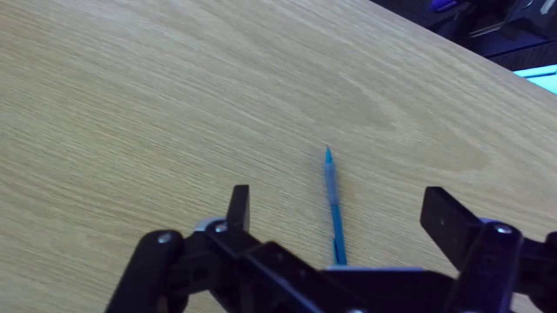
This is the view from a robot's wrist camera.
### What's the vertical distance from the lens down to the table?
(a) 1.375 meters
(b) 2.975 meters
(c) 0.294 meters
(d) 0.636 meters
c

